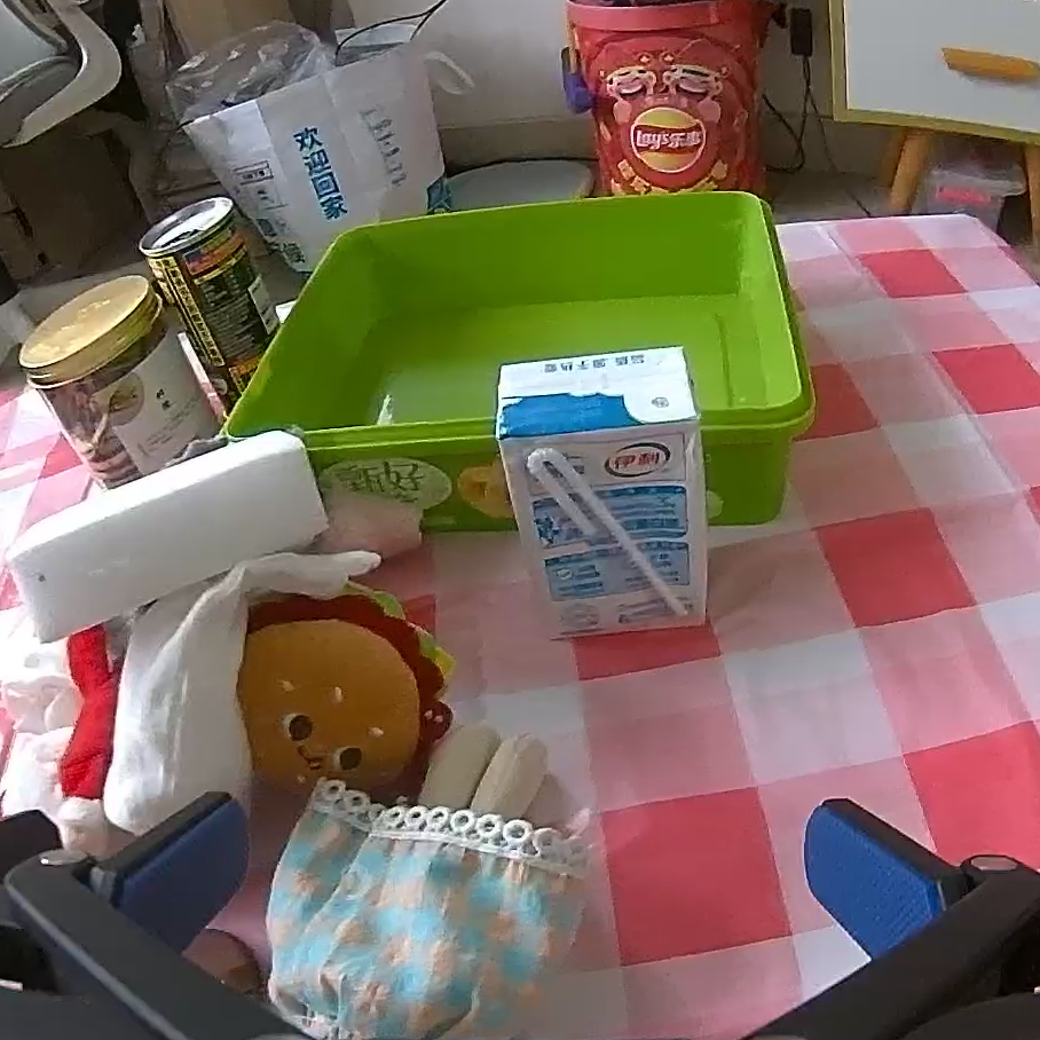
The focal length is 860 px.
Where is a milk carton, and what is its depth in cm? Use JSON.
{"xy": [612, 423], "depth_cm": 25.6}
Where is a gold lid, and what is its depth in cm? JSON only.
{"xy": [96, 325], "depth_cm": 38.1}
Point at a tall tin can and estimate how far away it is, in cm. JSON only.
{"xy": [198, 258], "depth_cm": 38.0}
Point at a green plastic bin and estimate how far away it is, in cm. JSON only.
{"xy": [383, 367], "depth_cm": 47.7}
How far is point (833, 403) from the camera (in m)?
0.39
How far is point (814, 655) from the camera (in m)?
0.31
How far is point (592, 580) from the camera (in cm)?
30.5
